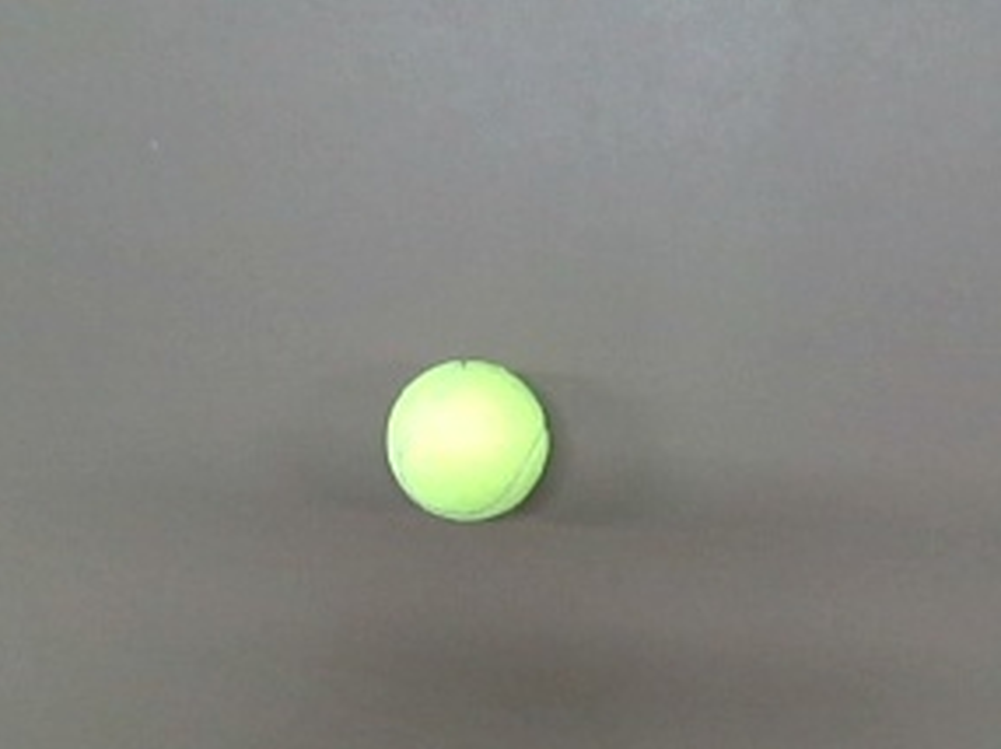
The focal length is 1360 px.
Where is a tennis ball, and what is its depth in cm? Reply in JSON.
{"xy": [467, 435], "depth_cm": 53.9}
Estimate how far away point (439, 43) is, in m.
0.569
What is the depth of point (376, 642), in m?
0.598
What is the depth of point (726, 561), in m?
0.590
